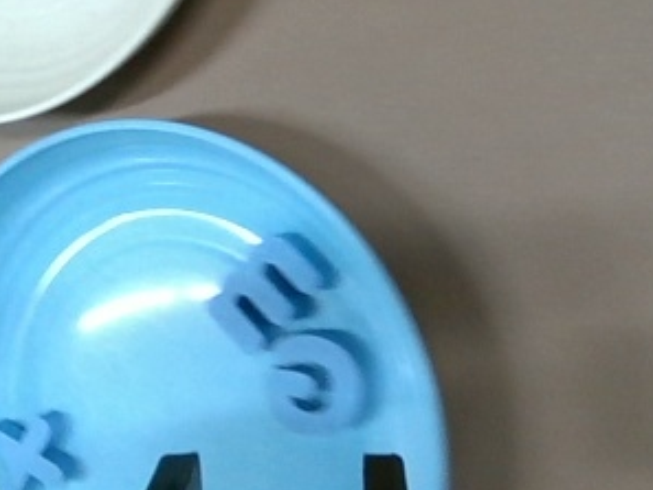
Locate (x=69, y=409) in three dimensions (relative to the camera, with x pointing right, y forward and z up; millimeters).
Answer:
(-89, 300, -57)

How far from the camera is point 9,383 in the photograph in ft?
1.000

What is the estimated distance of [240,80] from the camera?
0.881ft

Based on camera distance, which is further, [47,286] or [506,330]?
[47,286]

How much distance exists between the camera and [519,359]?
245 mm

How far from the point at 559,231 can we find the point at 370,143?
61 millimetres

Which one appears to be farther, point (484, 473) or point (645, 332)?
point (484, 473)

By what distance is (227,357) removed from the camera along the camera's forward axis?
0.274m

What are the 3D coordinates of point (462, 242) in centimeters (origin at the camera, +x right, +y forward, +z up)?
(4.0, 24.7, 0.1)

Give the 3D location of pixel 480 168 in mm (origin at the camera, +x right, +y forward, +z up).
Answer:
(44, 243, 22)

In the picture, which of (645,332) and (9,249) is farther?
(9,249)

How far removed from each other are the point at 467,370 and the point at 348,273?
0.045 m

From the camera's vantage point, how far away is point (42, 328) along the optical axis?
0.300 m

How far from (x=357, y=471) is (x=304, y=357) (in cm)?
3.8

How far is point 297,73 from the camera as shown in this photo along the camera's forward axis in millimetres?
261

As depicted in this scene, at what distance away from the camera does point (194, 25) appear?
0.273 metres

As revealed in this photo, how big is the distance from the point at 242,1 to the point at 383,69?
52 mm

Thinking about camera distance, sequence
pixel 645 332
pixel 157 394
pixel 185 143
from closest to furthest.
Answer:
pixel 645 332 → pixel 185 143 → pixel 157 394

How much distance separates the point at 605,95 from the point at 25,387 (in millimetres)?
217

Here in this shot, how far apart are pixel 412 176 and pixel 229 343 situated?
0.260ft

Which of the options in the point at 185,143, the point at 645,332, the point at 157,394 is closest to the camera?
the point at 645,332

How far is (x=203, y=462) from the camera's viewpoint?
11.11 inches

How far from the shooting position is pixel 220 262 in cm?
27.1
